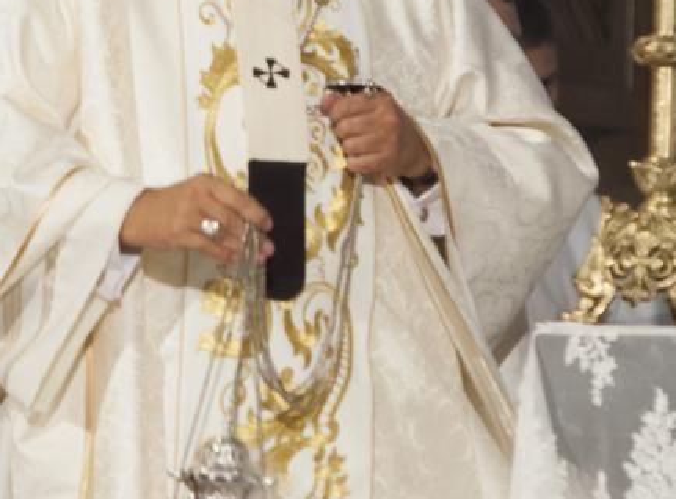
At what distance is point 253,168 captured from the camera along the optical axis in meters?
8.28

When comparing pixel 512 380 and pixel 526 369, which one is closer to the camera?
pixel 526 369

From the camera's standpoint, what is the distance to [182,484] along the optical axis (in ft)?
26.9

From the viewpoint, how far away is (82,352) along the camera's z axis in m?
8.45

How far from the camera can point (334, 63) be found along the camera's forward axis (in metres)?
8.87

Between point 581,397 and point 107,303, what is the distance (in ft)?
3.13

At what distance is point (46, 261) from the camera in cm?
830

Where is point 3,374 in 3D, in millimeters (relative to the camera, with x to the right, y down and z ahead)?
(-467, 174, 8432)

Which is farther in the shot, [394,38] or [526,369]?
[394,38]

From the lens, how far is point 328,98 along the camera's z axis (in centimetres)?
824

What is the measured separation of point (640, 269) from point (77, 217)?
780mm

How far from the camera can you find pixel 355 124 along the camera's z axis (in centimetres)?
826

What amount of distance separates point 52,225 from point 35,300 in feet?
0.76

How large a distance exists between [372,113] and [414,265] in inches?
23.9

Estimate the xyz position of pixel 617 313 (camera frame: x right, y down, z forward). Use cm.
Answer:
(65, 15, 1411)

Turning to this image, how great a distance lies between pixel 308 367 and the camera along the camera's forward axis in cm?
861

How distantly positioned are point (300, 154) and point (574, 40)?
310 inches

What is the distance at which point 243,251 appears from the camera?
8042mm

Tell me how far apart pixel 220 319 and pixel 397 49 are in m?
0.72

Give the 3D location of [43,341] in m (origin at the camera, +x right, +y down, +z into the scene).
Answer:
(-0.41, 0.13, 8.28)
